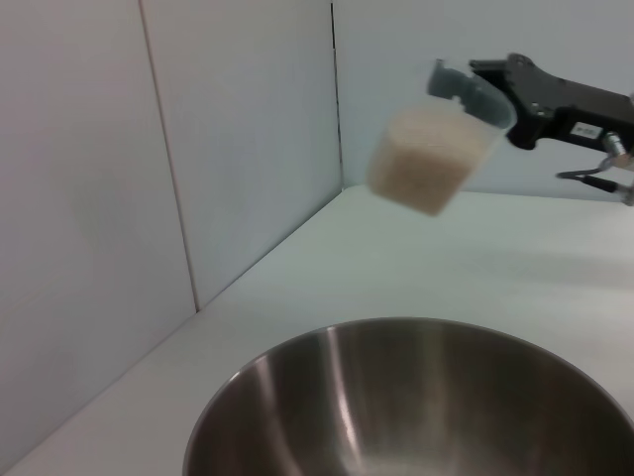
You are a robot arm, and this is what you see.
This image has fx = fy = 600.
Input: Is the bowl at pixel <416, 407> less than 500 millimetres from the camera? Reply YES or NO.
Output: YES
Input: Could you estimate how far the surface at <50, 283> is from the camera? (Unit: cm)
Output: 43.5 centimetres
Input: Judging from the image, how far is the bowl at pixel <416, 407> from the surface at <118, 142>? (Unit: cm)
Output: 29.9 centimetres
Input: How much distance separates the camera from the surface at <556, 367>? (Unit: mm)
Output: 337 millimetres
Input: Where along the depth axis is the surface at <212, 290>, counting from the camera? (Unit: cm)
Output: 62.3 centimetres
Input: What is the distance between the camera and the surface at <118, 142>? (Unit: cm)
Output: 47.7 centimetres
